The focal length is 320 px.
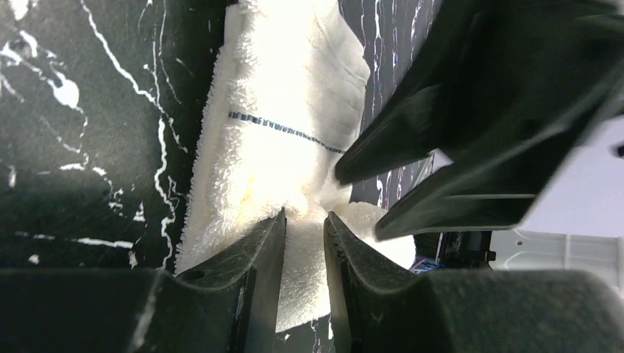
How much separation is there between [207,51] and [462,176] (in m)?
0.120

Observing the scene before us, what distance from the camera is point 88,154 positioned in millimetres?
87

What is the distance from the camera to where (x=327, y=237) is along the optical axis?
12.7 cm

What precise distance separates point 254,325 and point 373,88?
0.849ft

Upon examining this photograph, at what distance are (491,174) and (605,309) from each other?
0.138 meters

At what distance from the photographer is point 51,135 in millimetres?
79

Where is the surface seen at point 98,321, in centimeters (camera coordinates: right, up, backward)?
(-2.1, -1.4, -3.2)

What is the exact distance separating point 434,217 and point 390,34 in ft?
0.746

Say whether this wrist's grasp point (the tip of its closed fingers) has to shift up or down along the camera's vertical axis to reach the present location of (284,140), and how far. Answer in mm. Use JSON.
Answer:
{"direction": "up", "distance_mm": 37}

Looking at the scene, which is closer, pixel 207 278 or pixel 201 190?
pixel 207 278

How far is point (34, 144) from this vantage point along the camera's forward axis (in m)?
0.076

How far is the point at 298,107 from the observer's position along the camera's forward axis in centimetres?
15.8

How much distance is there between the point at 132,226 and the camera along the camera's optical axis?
0.337ft

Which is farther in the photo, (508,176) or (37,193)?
(508,176)

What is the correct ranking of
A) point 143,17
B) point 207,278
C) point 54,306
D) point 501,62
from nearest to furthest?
point 54,306 < point 207,278 < point 143,17 < point 501,62

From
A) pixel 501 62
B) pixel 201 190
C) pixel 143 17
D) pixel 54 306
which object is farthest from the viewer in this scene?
pixel 501 62

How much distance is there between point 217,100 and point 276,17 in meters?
0.046

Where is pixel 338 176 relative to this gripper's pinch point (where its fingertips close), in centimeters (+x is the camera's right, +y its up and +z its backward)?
(2.1, 2.0, -3.8)

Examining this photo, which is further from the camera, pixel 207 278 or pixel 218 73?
pixel 218 73

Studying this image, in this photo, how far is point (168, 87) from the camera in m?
0.106

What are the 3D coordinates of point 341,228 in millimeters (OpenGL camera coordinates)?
(13, -19, -121)

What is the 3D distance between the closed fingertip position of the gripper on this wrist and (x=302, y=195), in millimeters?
19

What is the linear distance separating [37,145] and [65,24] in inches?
1.21

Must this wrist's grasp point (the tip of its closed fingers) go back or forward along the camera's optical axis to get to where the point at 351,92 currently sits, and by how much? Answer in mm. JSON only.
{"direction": "forward", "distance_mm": 58}

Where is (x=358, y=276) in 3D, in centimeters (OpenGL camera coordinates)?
(1.2, -2.3, -7.5)

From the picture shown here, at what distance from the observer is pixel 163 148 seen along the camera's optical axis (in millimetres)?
109

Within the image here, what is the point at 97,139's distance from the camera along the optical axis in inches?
3.50
